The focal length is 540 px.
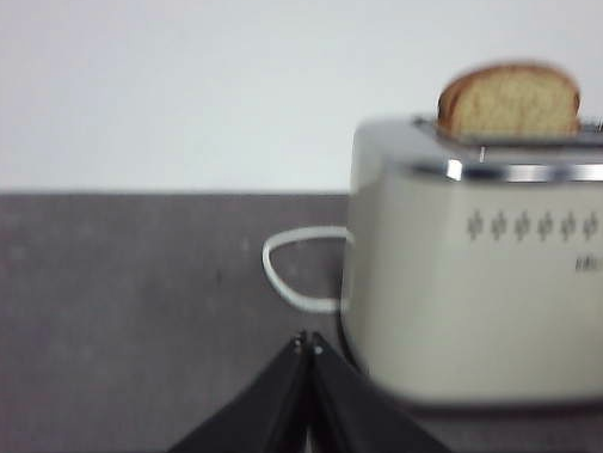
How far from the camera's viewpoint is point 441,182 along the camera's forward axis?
298 millimetres

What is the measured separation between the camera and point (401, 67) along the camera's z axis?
30.07 inches

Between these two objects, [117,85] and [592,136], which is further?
[117,85]

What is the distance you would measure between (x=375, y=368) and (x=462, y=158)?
15.4 cm

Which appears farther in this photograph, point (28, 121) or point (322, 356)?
point (28, 121)

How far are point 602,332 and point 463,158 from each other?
0.492 feet

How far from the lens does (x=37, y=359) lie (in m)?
0.418

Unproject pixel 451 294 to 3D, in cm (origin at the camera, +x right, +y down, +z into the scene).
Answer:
(9.0, 4.1, 32.2)

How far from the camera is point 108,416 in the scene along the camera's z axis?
36.4 cm

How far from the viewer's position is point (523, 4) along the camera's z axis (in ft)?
2.445

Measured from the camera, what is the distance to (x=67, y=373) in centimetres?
40.4

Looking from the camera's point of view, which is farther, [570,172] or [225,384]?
[225,384]

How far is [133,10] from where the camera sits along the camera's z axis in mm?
694

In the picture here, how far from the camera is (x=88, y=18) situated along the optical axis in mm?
692

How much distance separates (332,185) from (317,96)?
0.452ft

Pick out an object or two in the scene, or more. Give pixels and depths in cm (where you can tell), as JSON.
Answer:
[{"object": "white cord", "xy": [280, 286]}, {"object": "toaster", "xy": [514, 277], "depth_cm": 31.8}]

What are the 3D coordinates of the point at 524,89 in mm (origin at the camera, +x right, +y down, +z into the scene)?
(150, -92, 367)

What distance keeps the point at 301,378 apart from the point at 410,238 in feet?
0.725
